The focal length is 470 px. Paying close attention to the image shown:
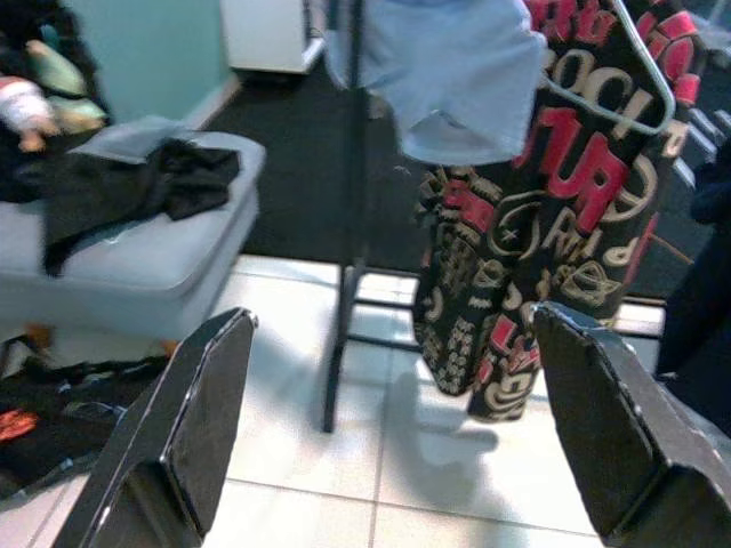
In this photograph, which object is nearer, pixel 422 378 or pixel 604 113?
pixel 604 113

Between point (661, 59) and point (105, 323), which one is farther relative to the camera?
point (105, 323)

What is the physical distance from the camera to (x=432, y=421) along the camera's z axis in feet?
3.20

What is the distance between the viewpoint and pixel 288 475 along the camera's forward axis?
88.4 cm

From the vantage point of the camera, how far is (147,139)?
34.65 inches

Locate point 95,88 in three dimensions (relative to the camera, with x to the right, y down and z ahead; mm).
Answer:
(-541, -368, 920)

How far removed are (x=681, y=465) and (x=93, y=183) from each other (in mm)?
920

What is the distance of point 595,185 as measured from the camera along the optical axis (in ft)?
1.64

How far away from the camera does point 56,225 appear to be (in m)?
0.77

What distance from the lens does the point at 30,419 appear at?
2.779 ft

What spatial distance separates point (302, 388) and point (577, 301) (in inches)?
26.03

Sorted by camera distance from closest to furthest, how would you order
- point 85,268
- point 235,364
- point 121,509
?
point 121,509
point 235,364
point 85,268

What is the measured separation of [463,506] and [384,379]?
30.6cm

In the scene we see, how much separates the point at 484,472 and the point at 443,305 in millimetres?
342

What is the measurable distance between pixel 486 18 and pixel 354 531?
804 millimetres

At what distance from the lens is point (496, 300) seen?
0.71 meters

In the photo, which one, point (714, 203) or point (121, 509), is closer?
point (121, 509)

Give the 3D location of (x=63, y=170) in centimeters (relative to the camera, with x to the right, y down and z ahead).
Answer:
(-52.5, -17.8, 80.0)

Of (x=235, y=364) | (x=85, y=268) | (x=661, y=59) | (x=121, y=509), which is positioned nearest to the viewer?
(x=121, y=509)

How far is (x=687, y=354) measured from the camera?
866 millimetres

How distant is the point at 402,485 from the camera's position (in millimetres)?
877

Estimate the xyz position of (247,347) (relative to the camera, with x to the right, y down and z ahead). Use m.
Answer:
(-0.027, 0.016, 0.104)

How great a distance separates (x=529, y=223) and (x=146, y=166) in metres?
0.66
